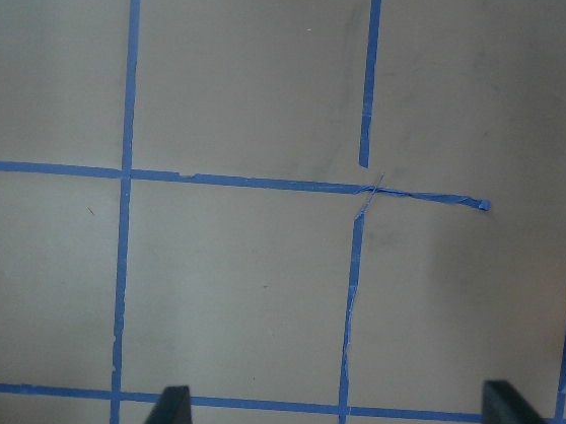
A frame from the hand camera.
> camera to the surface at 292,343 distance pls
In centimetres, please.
50.0 cm.
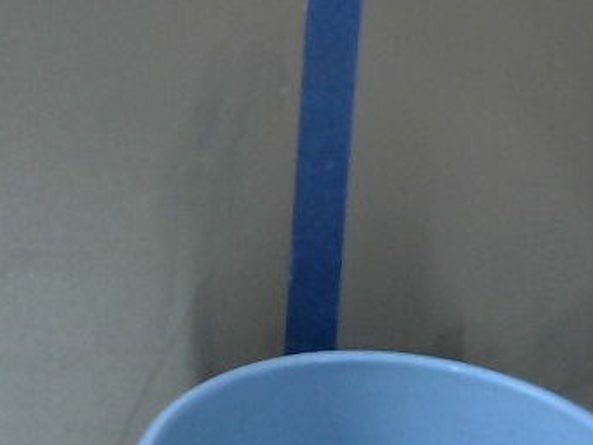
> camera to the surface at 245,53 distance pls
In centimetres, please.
15.1 cm.
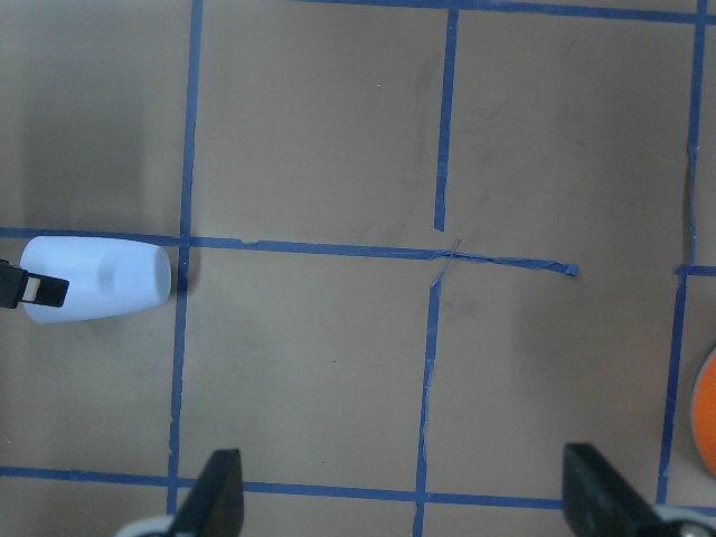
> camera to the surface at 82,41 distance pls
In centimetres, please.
49.1 cm.
